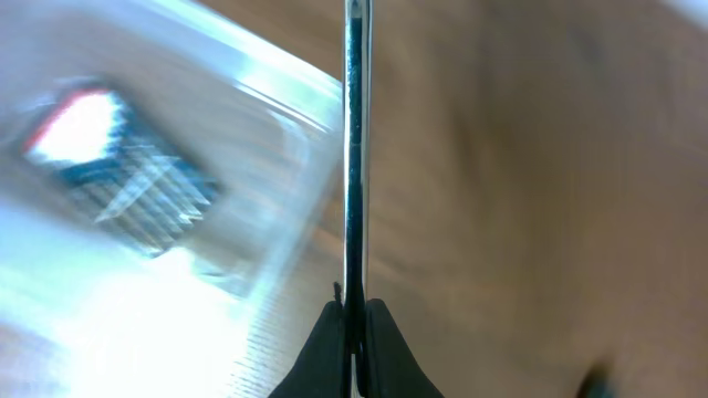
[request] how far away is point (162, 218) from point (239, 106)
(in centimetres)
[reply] 10.8
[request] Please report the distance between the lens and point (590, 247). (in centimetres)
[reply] 32.4
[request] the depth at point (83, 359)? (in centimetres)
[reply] 28.2
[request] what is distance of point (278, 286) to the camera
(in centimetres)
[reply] 29.7
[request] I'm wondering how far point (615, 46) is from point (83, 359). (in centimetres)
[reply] 52.6
